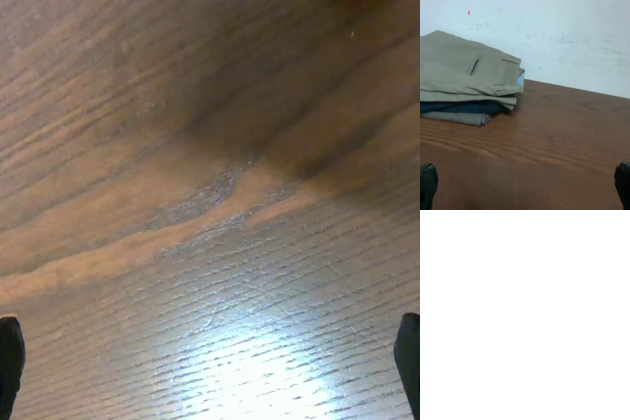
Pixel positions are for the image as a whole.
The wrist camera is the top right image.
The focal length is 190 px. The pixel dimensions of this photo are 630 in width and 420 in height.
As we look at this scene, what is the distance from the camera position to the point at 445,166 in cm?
28.9

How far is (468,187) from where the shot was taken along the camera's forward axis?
265mm

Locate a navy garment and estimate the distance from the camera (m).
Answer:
(439,107), 0.356 m

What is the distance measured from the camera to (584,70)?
57.1 cm

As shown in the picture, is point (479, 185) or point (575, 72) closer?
point (479, 185)

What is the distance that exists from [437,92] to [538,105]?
244 millimetres

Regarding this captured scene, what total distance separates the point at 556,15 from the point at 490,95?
0.296 meters

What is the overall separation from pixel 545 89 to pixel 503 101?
9.17 inches

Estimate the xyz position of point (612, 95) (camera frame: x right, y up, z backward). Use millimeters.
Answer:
(286, 32, -617)

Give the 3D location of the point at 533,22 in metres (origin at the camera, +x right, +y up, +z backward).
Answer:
(0.023, 0.223, -0.507)

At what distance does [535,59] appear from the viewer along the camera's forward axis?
1.841ft

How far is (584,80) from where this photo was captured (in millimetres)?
590

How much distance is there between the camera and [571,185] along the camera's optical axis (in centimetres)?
29.7

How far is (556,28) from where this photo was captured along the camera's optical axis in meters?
0.514

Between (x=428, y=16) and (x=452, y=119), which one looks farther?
(x=428, y=16)

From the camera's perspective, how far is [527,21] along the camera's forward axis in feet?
1.666

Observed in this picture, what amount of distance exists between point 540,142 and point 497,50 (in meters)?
0.283

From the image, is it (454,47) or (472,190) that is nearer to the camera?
(472,190)
